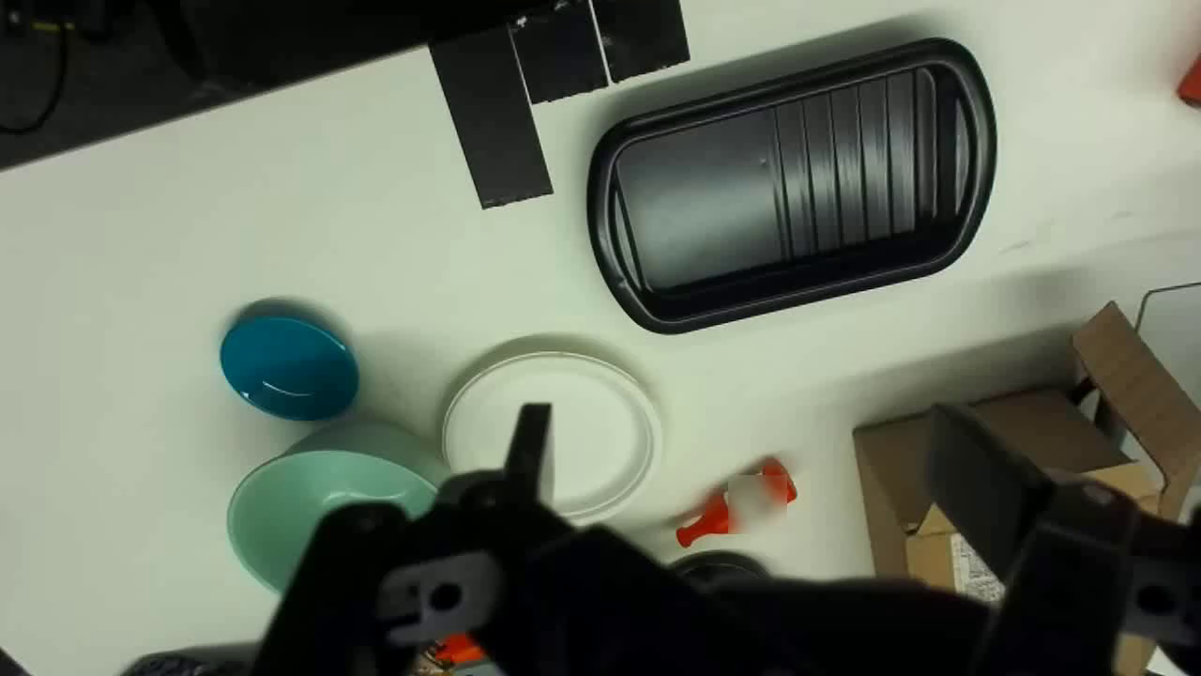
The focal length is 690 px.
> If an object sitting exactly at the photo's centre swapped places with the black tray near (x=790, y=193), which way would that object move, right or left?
right
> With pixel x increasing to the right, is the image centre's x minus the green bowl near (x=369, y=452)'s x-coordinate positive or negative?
positive
